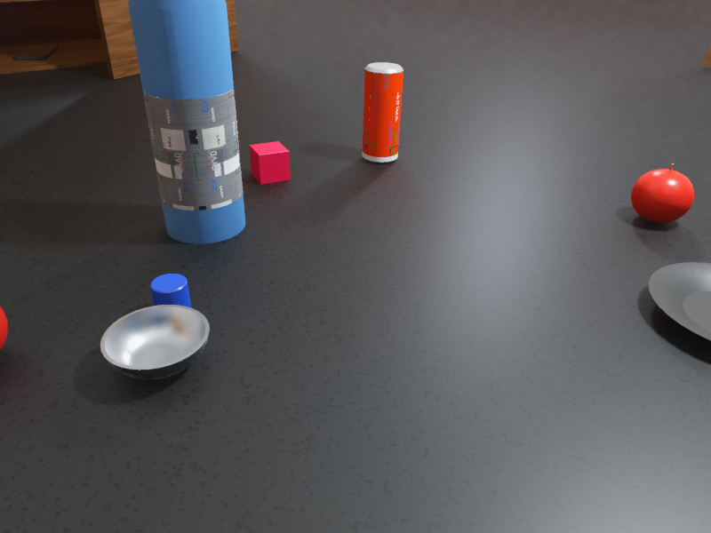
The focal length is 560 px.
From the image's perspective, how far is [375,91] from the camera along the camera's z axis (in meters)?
0.765

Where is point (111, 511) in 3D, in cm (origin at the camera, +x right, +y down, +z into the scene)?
(-14.4, 14.4, 33.0)

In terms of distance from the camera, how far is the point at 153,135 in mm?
559

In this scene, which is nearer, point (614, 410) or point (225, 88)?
point (614, 410)

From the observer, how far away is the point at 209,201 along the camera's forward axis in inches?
22.96

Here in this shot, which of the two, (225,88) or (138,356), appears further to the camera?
(225,88)

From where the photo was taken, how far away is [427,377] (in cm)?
43.4

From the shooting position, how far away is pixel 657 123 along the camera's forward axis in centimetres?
102.8

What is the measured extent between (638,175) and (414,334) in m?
0.521

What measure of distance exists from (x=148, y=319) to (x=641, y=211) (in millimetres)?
561

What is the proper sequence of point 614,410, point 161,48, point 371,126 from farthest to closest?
point 371,126, point 161,48, point 614,410

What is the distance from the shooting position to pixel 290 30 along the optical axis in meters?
1.822

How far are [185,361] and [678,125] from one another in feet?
3.268

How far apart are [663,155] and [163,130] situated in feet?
2.469

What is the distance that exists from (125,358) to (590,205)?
1.883 feet

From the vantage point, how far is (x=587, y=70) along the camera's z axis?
1.408 metres

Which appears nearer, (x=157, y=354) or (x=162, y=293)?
(x=157, y=354)

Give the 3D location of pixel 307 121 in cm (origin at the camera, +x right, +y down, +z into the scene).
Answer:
(-8.4, -25.7, 99.1)

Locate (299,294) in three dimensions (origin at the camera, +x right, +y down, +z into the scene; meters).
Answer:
(-0.052, 0.026, 0.528)

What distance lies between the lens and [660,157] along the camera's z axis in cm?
87.4

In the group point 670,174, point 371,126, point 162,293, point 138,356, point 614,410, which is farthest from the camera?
point 371,126

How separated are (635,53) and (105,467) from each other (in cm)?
175.9

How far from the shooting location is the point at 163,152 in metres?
0.559
